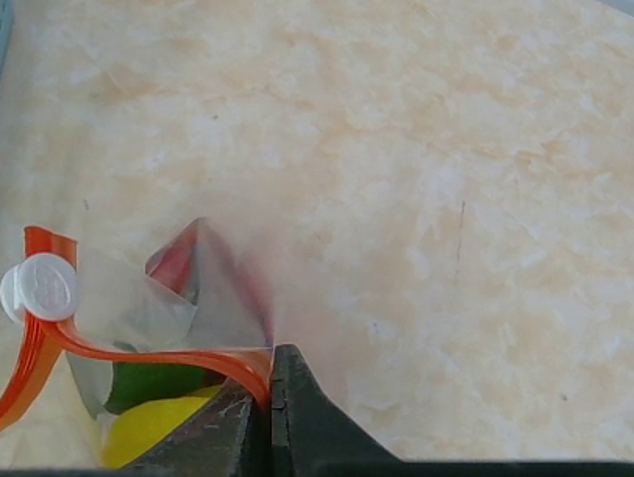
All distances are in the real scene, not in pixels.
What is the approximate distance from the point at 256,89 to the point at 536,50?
0.237 meters

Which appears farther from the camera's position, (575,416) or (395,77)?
(395,77)

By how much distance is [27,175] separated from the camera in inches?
15.90

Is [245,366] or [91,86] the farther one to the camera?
[91,86]

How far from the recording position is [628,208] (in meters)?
0.485

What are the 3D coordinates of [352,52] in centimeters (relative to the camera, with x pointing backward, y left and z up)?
(-48.4, -2.7, 14.4)

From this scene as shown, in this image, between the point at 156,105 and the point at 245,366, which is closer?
the point at 245,366

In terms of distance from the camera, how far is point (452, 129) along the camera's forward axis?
47.8cm

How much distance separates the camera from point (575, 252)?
1.518ft

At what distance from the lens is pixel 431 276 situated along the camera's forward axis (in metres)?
0.435

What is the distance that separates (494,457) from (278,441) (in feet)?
1.167

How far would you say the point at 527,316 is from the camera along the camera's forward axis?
1.438ft

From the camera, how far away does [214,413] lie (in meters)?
0.096

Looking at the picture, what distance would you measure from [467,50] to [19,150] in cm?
34.9

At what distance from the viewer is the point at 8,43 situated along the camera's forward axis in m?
0.433

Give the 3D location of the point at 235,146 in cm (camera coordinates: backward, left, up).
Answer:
(-43.9, 5.9, 6.5)

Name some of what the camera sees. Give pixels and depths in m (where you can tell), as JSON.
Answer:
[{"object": "table", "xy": [492, 200], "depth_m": 0.464}, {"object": "zipper", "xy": [27, 349]}]

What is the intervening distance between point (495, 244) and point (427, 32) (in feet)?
0.600
